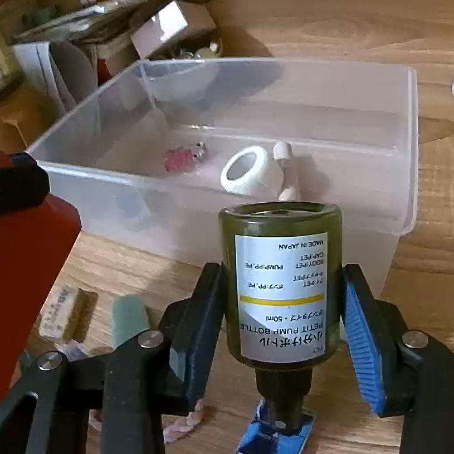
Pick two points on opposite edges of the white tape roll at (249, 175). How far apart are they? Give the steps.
Actual span ≈ 4.3 cm
Edge pixels: (224, 166), (283, 175)
Span in pixels = √((283 - 224)² + (175 - 166)²) = 60 px
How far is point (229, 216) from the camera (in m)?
0.10
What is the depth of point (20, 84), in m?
0.26
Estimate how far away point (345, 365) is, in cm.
15.8
